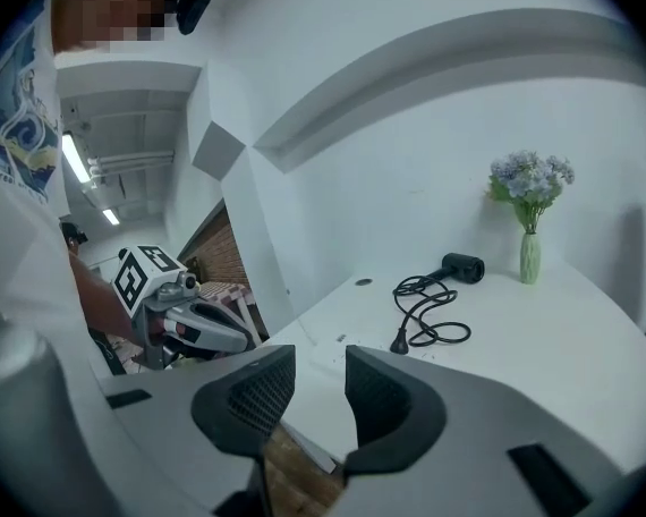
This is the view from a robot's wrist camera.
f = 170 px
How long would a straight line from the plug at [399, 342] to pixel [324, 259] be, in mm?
671 millimetres.

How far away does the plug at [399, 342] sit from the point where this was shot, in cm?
22.7 centimetres.

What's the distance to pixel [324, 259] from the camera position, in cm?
87.9 centimetres.

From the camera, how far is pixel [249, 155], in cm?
73.6 centimetres.

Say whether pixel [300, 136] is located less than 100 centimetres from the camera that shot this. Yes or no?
Yes.

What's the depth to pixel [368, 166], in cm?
61.1 centimetres.

